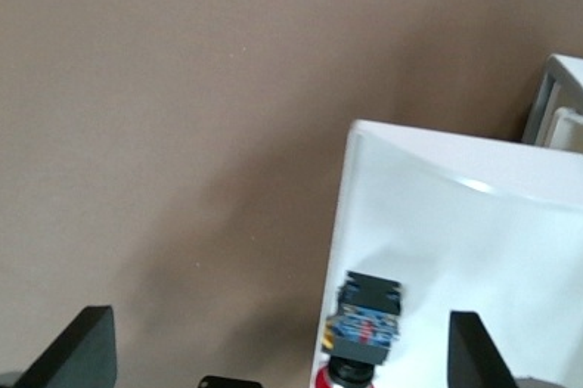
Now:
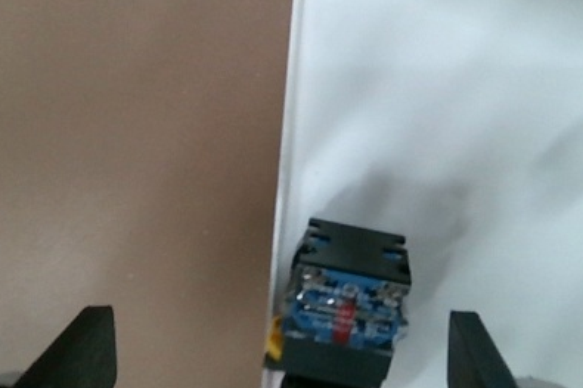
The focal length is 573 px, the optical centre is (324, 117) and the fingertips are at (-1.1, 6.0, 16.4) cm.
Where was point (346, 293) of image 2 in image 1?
[367, 318]
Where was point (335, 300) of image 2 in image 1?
[361, 321]
